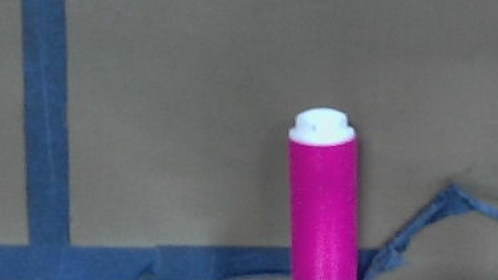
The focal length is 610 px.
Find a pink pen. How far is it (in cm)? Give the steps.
Position in the image: (322, 140)
Opposite edges: (293, 264), (357, 263)
Span in the image = √((357 − 293)² + (264 − 263)²) = 64 px
Physical span ≈ 1.5 cm
Depth = focal length × physical span / span in the image = 610 × 1.5 / 64 = 14.3 cm
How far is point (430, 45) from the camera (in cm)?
14.8
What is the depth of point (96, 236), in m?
0.151
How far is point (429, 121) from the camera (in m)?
0.151
